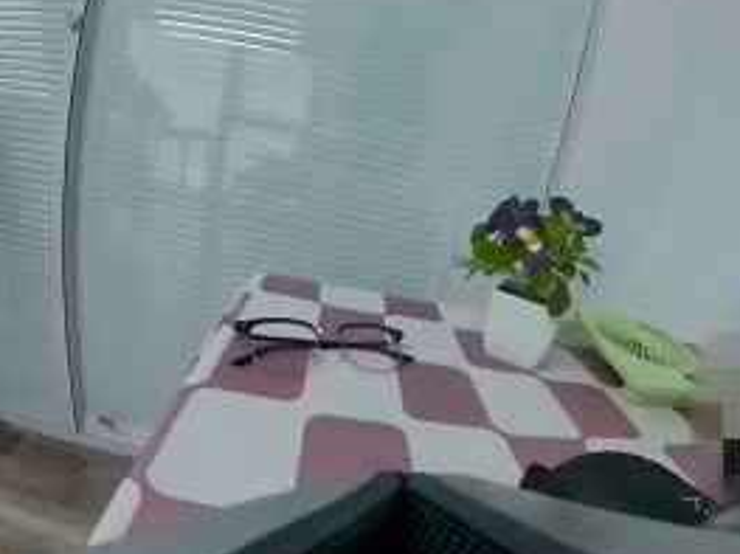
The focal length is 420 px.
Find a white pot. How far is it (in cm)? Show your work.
Pixel: (519, 327)
Endpoints: (485, 320), (549, 342)
Apparent size = √((549 - 485)² + (342 - 320)²) = 68 px
Physical size ≈ 5.9 cm
Depth = focal length · physical size / apparent size = 420 · 5.9 / 68 = 36.4 cm
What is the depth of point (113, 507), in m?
0.15
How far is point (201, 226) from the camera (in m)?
0.86
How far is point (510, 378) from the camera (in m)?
0.35
